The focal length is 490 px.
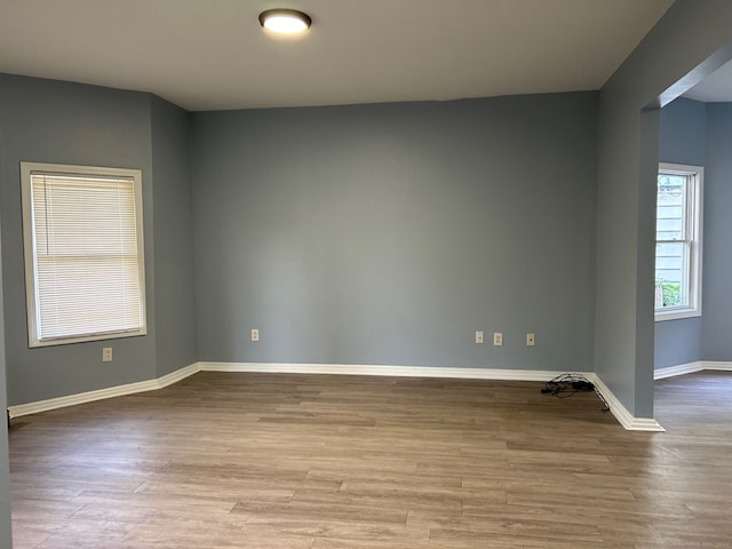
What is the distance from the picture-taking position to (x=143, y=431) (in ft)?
11.1

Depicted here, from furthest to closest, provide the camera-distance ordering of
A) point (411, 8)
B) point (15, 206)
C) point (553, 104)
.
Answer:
point (553, 104) > point (15, 206) > point (411, 8)

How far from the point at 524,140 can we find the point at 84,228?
3.88 m

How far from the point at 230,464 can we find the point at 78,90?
3218 millimetres

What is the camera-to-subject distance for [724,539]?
6.92 ft

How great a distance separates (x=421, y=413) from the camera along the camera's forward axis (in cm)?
369

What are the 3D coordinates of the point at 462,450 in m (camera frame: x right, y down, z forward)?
(0.60, 1.09, 3.03)

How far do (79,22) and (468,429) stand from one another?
3536 millimetres

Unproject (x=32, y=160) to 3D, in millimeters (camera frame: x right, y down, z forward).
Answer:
(-2576, -879, 3785)

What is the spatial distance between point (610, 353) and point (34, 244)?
4.61m

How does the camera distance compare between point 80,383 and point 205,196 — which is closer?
point 80,383

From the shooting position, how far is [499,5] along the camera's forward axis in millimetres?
2695

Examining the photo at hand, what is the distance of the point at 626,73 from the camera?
138 inches

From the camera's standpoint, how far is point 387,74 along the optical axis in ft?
12.6

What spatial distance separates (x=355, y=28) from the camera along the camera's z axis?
3.00 meters

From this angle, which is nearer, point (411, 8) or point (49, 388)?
point (411, 8)

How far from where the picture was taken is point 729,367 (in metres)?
4.93

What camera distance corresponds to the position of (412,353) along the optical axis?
15.5 feet

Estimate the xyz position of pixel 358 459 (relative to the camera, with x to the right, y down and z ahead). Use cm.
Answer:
(-4, 110, 292)

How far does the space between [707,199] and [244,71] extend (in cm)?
451

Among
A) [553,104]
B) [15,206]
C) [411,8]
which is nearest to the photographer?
[411,8]

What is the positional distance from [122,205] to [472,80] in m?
3.13
